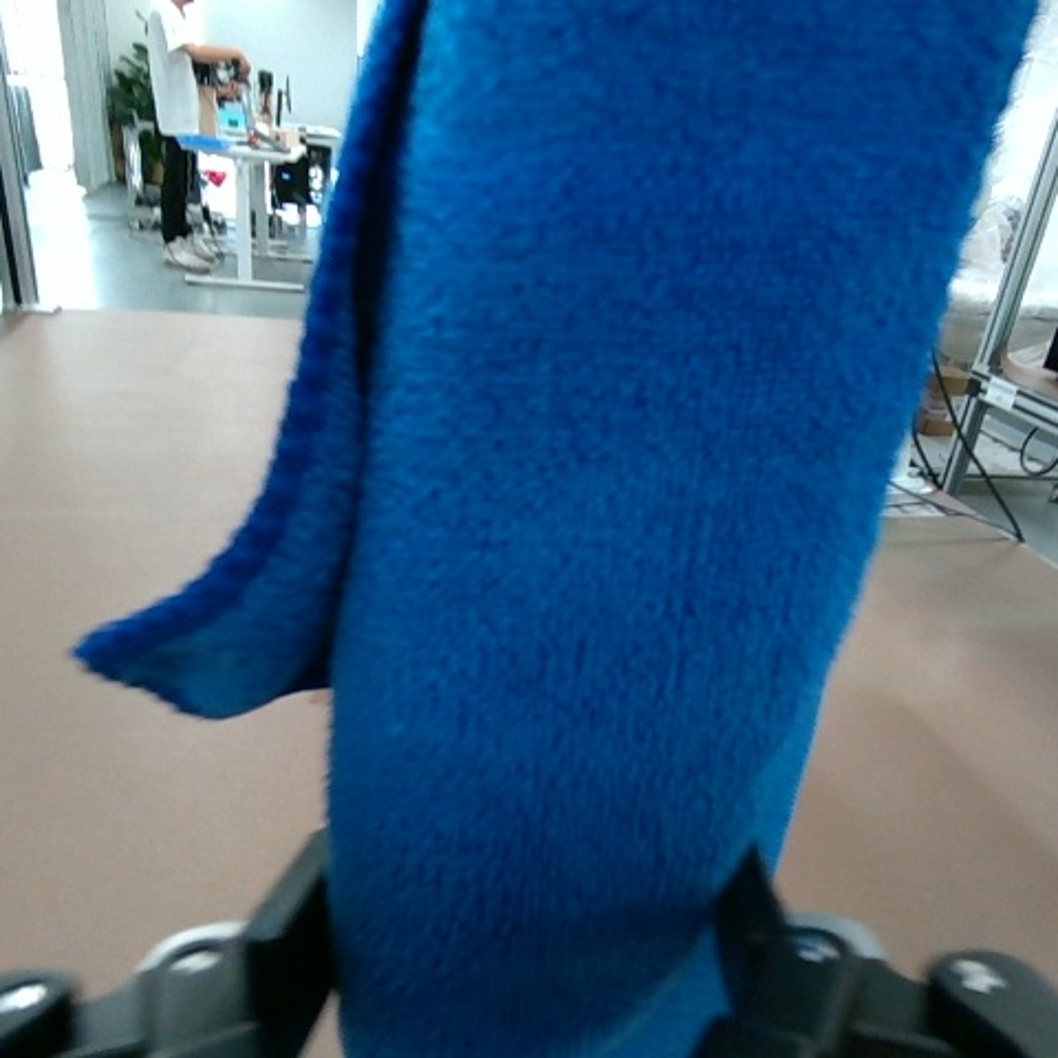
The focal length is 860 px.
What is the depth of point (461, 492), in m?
0.098
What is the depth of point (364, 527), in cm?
10.3
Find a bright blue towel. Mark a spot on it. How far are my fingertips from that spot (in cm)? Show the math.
Where the fingertips would meet: at (535, 861), depth: about 16.4 cm
Bright blue towel: at (642, 247), depth: about 8.9 cm
Forward = object depth - fingertip depth = 8.9 - 16.4 = -7.5 cm
Right of the fingertips: about 1.6 cm
Down from the fingertips: about -9.3 cm
Straight-line distance = sqrt(forward^2 + right^2 + down^2) = sqrt((-7.5)^2 + 1.6^2 + (-9.3)^2) = 12.1 cm
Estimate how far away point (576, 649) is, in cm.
10.5
